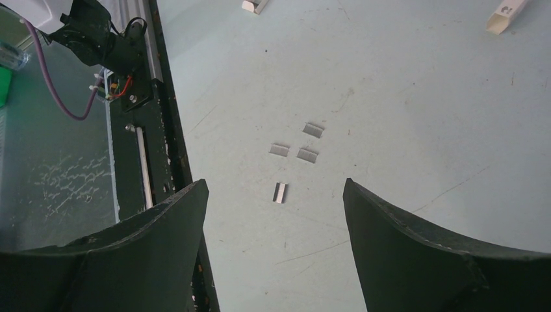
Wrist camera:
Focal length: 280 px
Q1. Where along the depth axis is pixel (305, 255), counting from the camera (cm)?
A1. approx. 34.1 centimeters

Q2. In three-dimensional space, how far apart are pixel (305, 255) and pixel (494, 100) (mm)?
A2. approx. 277 millimeters

